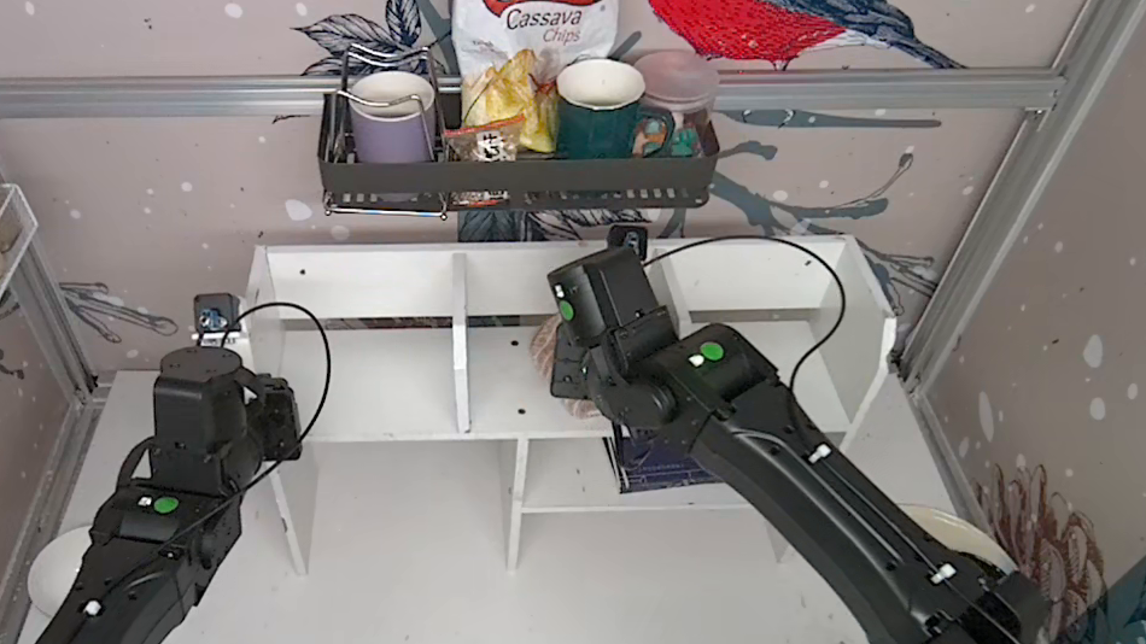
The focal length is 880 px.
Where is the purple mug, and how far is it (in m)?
(390, 109), 0.815 m
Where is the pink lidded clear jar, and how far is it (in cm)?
(680, 83), 86.3 cm
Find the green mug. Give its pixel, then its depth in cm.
(600, 107), 80.7 cm
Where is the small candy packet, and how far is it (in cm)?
(496, 141), 85.9 cm
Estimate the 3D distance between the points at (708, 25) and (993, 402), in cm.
60.2
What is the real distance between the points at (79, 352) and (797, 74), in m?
0.99
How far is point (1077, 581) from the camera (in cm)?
97.0
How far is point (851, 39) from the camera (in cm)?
94.9
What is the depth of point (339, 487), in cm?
111.4
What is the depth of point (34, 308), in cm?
115.4
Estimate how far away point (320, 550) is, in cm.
103.8
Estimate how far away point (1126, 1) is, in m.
0.86
